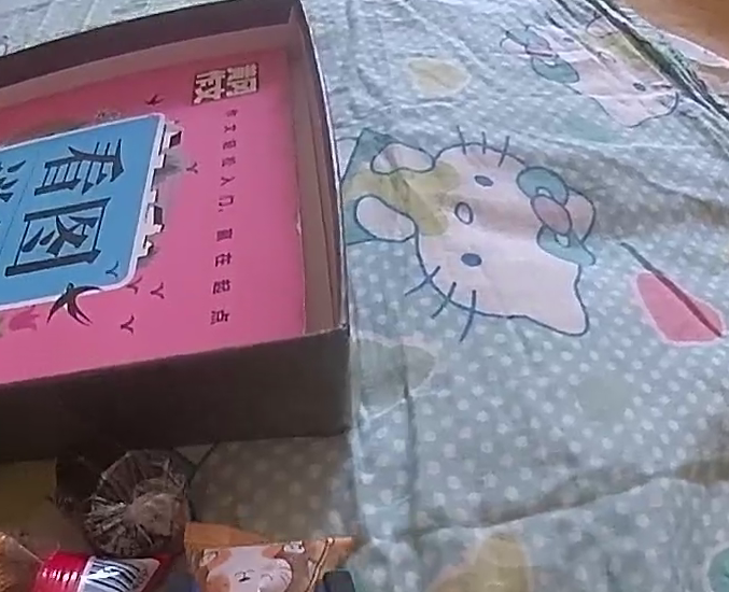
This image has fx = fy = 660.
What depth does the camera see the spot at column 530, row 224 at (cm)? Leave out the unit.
23.5
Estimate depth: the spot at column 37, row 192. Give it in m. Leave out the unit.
0.252
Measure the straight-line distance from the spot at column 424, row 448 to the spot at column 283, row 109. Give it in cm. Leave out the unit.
16.8
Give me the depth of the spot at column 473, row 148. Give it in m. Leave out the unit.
0.261
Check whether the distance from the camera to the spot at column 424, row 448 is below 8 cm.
No.
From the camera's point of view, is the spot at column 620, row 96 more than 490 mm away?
No.
